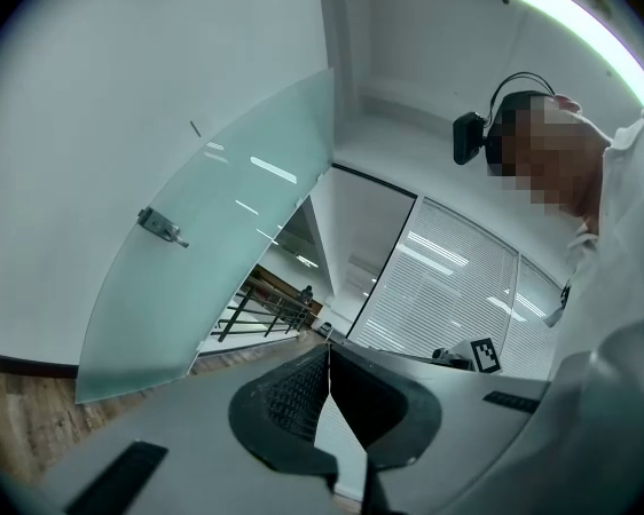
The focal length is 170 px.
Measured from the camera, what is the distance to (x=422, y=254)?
1.20 meters

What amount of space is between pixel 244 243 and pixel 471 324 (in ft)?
5.73

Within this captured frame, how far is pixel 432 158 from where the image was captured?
4.781ft

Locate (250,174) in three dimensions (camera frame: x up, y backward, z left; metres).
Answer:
(0.442, -0.837, 0.380)

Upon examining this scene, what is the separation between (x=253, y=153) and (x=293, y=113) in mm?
353

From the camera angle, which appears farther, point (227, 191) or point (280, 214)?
point (280, 214)

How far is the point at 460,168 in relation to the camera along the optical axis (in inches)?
54.41

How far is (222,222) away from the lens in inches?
33.11

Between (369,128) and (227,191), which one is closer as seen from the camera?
(227,191)

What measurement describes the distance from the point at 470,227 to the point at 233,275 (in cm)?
198.9

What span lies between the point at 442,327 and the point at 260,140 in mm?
1633

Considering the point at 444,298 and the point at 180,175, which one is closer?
the point at 180,175

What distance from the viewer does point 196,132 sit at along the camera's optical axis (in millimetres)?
547

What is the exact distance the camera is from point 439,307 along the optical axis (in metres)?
1.07

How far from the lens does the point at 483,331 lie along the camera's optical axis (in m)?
0.97

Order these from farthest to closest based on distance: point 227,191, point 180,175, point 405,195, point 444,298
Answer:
point 405,195
point 444,298
point 227,191
point 180,175

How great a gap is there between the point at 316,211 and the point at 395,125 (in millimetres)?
1460

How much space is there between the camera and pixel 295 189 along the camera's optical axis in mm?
1295

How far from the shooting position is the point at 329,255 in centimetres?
406.9

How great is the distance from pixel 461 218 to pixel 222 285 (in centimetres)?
200.7

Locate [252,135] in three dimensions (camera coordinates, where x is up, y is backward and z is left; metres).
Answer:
(0.587, -0.706, 0.334)

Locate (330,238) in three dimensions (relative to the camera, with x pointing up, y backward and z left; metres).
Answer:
(0.383, -3.460, -0.172)

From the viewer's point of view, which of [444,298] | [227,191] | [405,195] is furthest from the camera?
[405,195]
